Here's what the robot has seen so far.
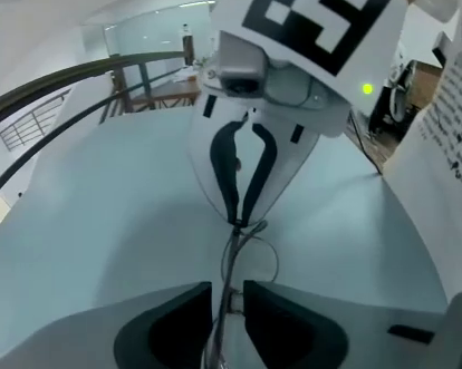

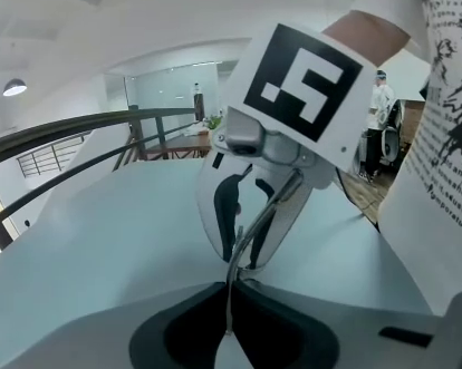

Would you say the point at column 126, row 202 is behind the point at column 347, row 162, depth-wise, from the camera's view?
Yes.
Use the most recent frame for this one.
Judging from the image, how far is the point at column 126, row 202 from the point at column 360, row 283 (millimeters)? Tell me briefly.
Close to 515 mm.
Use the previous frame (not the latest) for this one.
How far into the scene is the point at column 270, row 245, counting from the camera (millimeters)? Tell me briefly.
I'd say 176 mm.
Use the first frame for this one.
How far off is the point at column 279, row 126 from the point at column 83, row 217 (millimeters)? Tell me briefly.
Estimated: 308 mm.
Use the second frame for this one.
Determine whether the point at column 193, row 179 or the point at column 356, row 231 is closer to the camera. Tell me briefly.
Should be the point at column 356, row 231.
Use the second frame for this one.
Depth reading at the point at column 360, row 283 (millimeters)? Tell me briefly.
It's roughly 163 mm from the lens.
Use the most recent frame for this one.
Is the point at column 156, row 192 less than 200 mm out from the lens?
No.
